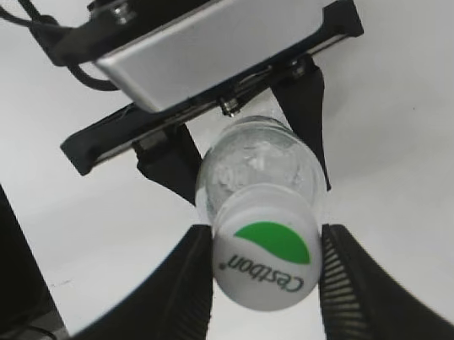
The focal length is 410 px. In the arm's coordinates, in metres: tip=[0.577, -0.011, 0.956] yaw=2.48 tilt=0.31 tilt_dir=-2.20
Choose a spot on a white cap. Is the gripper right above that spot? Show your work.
White cap: pixel (265, 264)
Going straight down, the gripper lands at: (268, 255)
Error right in the image ≈ -0.001 m
Error up in the image ≈ -0.001 m
Image right, in the arm's axes = (cos(yaw), sin(yaw)) = (cos(2.48), sin(2.48)) = (-0.789, 0.614)
Image up, in the arm's axes = (-sin(yaw), cos(yaw)) = (-0.614, -0.789)
Move = error right * image right + error up * image up = -0.001 * (-0.789, 0.614) + (-0.001) * (-0.614, -0.789) = (0.001, 0.000) m
Goal = tip + move = (0.577, -0.011) + (0.001, 0.000) = (0.578, -0.011) m
Length of the move = sqrt(0.001^2 + 0.000^2) = 0.001 m
Lined up (within 0.02 m)? 0.001 < 0.02, so yes
